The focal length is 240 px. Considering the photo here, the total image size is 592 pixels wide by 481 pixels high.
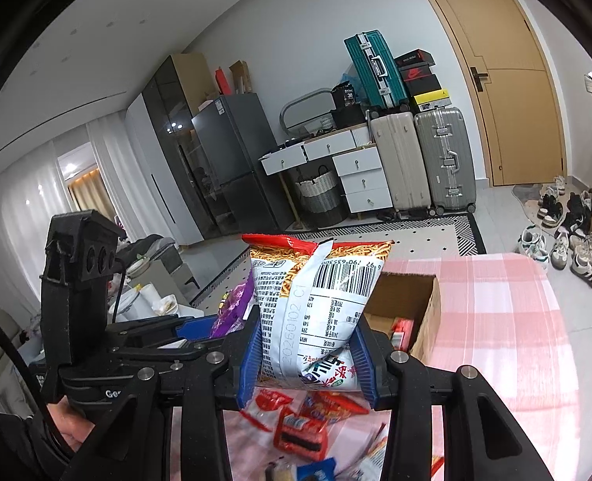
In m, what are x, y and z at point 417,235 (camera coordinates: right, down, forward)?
(0.773, -0.039, 1.399)

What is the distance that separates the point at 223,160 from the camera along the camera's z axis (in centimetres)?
212.3

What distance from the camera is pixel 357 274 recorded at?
9.2 centimetres

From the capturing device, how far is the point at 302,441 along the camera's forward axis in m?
0.210

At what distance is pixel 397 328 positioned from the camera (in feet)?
0.997

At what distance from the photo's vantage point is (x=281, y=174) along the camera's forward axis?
6.865ft

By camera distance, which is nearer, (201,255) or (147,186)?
(201,255)

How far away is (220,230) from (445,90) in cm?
272.9

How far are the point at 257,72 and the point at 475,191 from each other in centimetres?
224.8

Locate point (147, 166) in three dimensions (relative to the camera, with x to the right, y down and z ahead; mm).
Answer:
(-2074, -1062, 2771)

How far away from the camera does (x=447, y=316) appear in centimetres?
31.9

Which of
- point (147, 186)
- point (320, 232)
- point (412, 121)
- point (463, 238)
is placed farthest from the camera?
point (147, 186)

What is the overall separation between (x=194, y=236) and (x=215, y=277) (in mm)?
1366

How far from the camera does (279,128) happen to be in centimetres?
224.3

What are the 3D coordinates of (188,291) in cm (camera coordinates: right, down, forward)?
(-88.1, 40.2, 178.1)

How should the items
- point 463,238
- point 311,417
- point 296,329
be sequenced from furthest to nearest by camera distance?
point 463,238, point 311,417, point 296,329

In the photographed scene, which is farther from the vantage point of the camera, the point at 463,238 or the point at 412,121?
the point at 412,121

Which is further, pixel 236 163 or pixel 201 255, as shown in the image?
pixel 201 255

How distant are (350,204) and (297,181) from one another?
518mm

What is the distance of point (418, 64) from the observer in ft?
3.915

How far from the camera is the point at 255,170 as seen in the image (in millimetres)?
2051

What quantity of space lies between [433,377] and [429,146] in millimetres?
1664

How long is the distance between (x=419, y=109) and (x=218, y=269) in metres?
2.122
